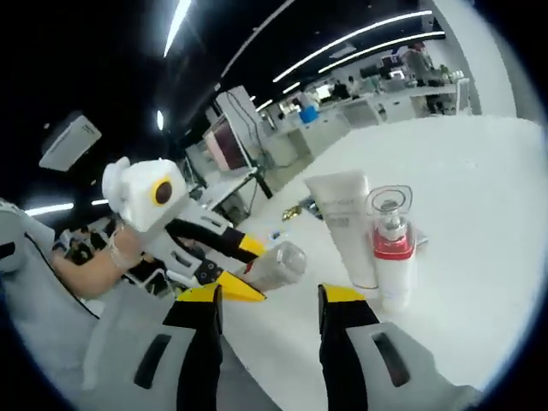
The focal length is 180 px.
distance camera the point at [304, 324]
(Unit: centimeters) A rough figure will do. Just the number.
22
How far from the point at [304, 324] is the point at [292, 258], in centimeters? A rough figure will do. Just the number.
17
How far into the scene is the point at [143, 193], counting from the camera, in centimeters? A rough figure will do. Just the number.
13
Range to the point at [357, 116], in centimeters? A rough figure will do. Just the number.
170
Tell me the distance from the camera to the point at [205, 280]. (Unit: centimeters) A rough figure will do. Just the number.
15
Estimate the distance between the camera and the point at [292, 258]. (Unit: centimeters) A rough figure will do. Just the number.
13
